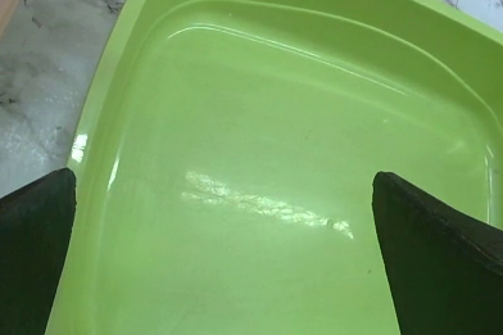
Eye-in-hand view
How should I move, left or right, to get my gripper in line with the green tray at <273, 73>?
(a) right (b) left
a
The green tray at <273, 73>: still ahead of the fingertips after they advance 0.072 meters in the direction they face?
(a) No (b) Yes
b
